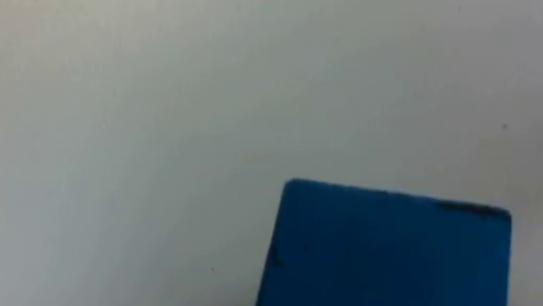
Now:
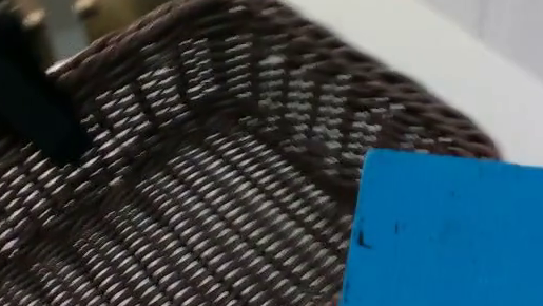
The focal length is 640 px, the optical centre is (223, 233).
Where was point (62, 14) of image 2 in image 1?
out of view
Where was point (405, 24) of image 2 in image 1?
out of view
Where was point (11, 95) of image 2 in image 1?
out of view
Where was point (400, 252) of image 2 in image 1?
moved
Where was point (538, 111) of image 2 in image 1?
out of view
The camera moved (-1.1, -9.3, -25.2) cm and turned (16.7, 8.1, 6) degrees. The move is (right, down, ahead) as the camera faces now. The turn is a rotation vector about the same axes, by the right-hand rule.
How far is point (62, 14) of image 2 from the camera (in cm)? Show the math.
In image 1: out of view, so can't triangulate
Depth ≈ 109.5 cm
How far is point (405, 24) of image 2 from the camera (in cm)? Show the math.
In image 1: out of view, so can't triangulate
Depth ≈ 74.6 cm
